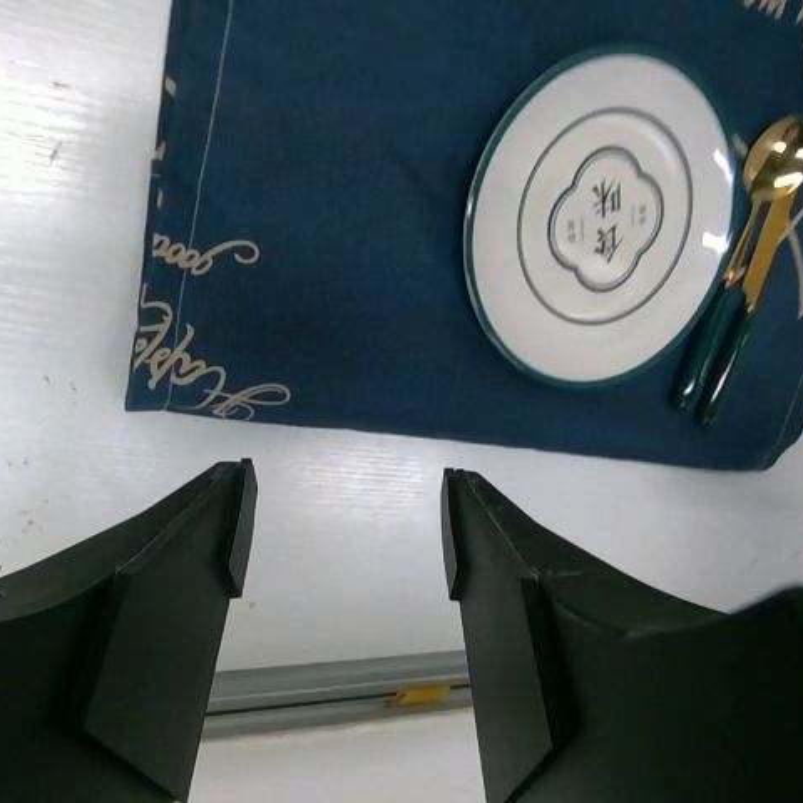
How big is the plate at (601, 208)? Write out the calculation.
True span ≈ 17.8 cm
Edges: (553, 380), (647, 52)
Span in pixels = √((647 − 553)² + (380 − 52)²) = 341 px
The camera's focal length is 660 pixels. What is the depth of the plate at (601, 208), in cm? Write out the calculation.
Distance = focal length × true span ÷ span in pixels = 660 × 17.8 ÷ 341 = 34.5 cm
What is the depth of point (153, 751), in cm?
9.3
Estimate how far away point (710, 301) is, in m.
0.401
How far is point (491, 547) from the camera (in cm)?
9.9
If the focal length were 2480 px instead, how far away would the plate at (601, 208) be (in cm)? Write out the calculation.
Distance = focal length × true span ÷ span in pixels = 2480 × 17.8 ÷ 341 = 129.5 cm
